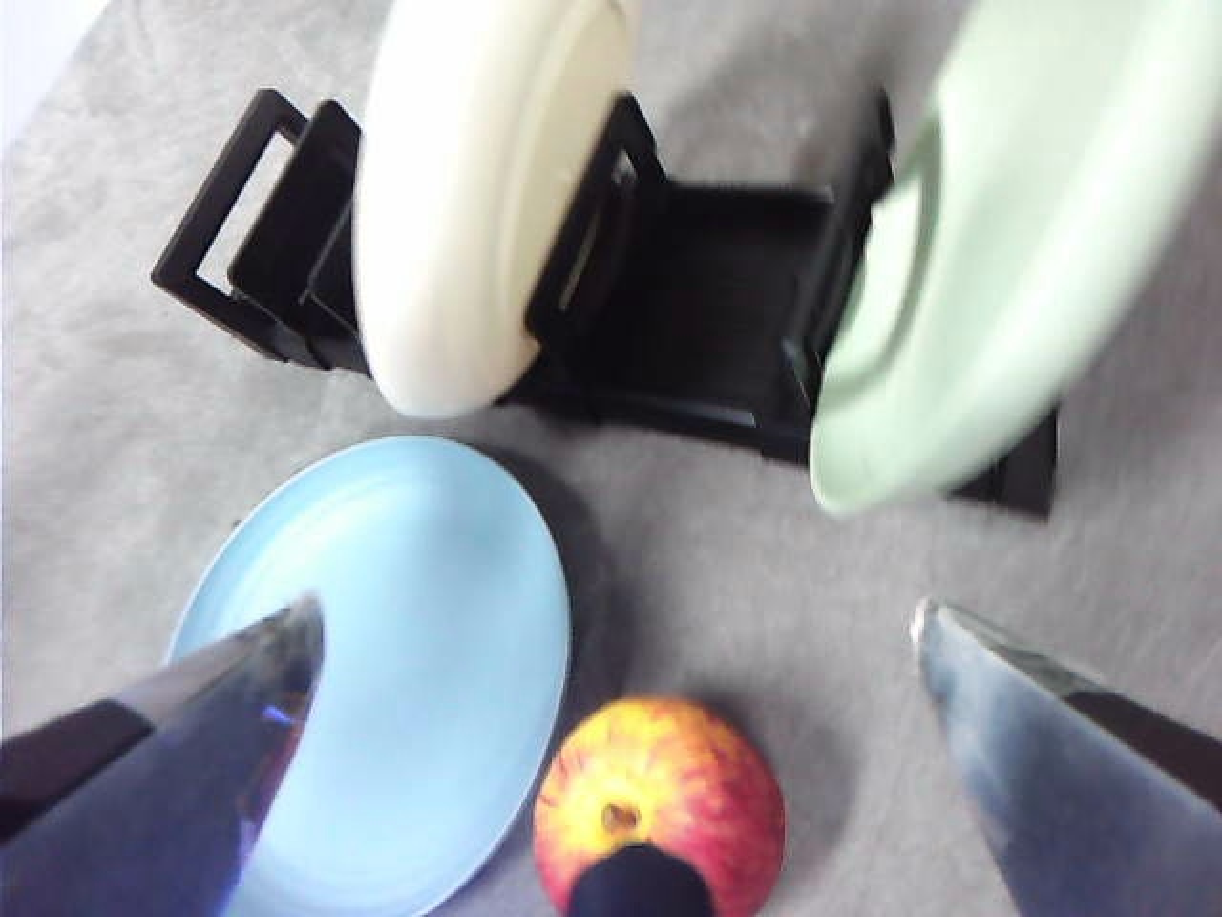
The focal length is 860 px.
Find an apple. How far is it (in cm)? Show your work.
Pixel: (659, 791)
Edges: (535, 798), (785, 810)
Span in the image = √((785 - 535)² + (810 - 798)²) = 250 px
Real span ≈ 7.4 cm
Depth = focal length × real span / span in the image = 860 × 7.4 / 250 = 25.5 cm
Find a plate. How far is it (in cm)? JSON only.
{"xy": [403, 633], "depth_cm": 36.8}
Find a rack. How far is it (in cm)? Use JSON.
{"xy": [707, 287], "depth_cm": 37.4}
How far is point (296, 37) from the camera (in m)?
0.612
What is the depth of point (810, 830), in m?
0.277
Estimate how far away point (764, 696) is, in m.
0.300
